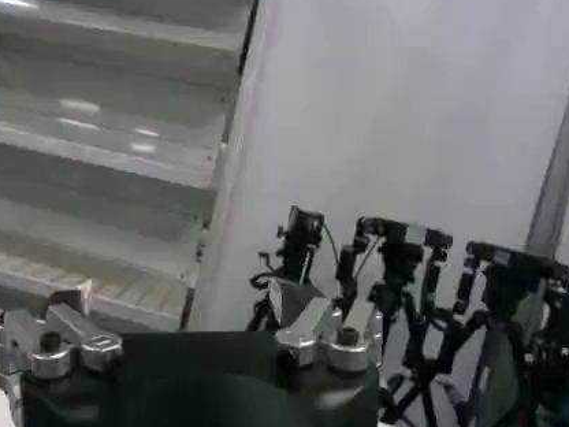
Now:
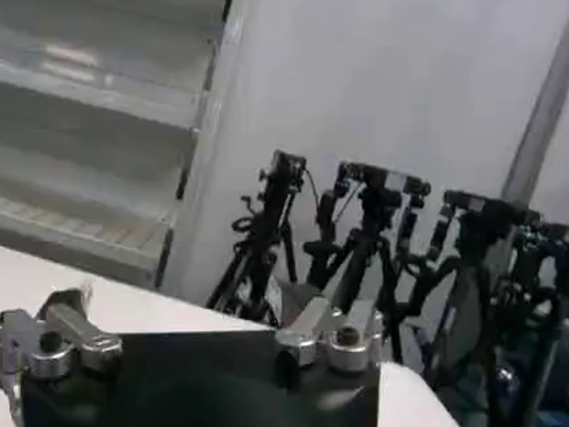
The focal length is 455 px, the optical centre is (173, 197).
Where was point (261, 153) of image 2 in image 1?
[279, 211]
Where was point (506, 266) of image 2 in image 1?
[539, 322]
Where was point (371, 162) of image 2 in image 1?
[389, 217]
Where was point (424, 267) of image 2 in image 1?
[452, 321]
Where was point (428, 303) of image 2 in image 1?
[459, 360]
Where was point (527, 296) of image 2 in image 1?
[565, 350]
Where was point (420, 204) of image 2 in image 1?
[443, 257]
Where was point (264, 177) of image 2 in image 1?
[282, 233]
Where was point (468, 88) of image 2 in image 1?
[481, 138]
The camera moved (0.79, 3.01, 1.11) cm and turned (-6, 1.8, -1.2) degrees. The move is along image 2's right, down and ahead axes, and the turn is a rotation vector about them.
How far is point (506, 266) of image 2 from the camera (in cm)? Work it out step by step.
In image 1: (539, 322)
Lens distortion: small
Without the rotation = (539, 322) rotated by (6, -1.8, 1.2) degrees = (506, 277)
Shift in y = 277 - 266 = 11 px
Pixels from centre = 277 - 197 = 80 px
Depth = (focal length × move down - pixels from centre × move ahead) / shift = (455 × 3.01 - 80 × 1.11) / 11 = (1369.55 - 88.8) / 11 = 1280.75 / 11 = 116.4 cm
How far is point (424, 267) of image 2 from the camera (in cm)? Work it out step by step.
In image 1: (452, 321)
Lens distortion: small
Without the rotation = (452, 321) rotated by (6, -1.8, 1.2) degrees = (425, 275)
Shift in y = 275 - 267 = 8 px, too small to triangulate
Estimated depth ≈ 131.4 cm
